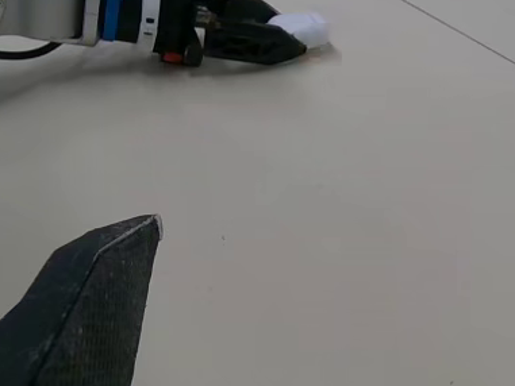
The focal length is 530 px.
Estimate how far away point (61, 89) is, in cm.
35.3
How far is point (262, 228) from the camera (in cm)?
25.5
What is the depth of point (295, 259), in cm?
23.9
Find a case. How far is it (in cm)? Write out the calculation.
Position in the image: (302, 26)
Edge pixels: (286, 13), (329, 41)
Size in pixels = sqrt((329 - 286)^2 + (41 - 13)^2) = 51 px
Real size: about 4.0 cm
Depth = focal length * real size / size in pixels = 530 * 4.0 / 51 = 41.6 cm
